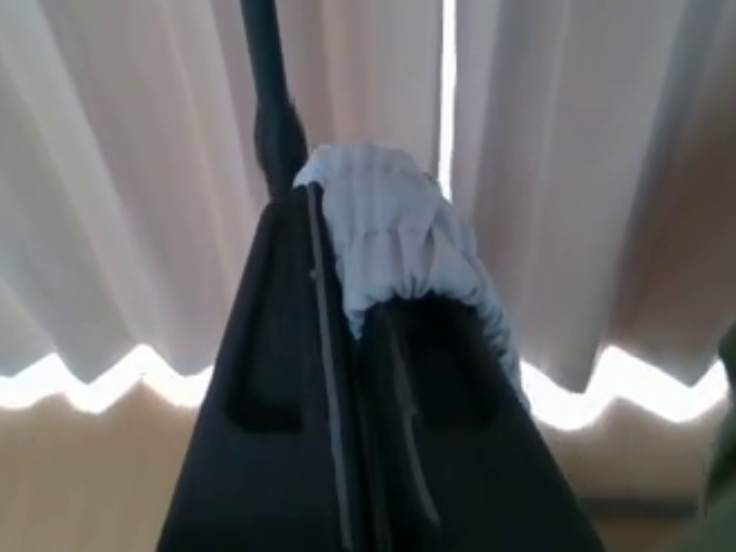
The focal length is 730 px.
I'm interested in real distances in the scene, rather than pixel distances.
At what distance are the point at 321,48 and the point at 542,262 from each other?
0.447 metres

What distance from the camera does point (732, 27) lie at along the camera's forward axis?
0.698 meters

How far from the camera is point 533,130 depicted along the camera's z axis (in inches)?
30.66

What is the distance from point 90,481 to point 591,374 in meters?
0.820

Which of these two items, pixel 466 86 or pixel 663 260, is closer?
pixel 466 86

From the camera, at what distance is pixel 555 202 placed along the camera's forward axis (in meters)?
0.879

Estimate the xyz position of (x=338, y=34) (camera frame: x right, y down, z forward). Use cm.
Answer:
(-2.9, -22.8, 68.0)

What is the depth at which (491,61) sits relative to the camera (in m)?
0.694

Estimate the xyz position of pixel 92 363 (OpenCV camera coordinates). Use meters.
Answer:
(-0.460, 0.147, 1.175)

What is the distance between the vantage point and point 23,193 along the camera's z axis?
2.831ft

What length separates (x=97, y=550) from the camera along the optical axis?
3.578 feet

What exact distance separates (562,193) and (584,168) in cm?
4.5

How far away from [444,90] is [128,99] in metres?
0.329

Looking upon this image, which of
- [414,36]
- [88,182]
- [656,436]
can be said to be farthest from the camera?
[656,436]

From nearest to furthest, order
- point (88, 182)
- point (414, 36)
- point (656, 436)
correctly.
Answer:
point (414, 36) → point (88, 182) → point (656, 436)

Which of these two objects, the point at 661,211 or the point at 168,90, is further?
the point at 661,211

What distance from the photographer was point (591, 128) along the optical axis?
0.784 meters

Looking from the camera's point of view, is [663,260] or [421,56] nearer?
[421,56]

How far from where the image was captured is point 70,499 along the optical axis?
3.723ft

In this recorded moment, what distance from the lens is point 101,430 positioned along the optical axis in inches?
47.25

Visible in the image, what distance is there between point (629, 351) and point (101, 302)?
0.816 metres

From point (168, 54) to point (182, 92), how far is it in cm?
5.1

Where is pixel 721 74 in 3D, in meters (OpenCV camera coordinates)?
(0.341, -0.197, 0.741)
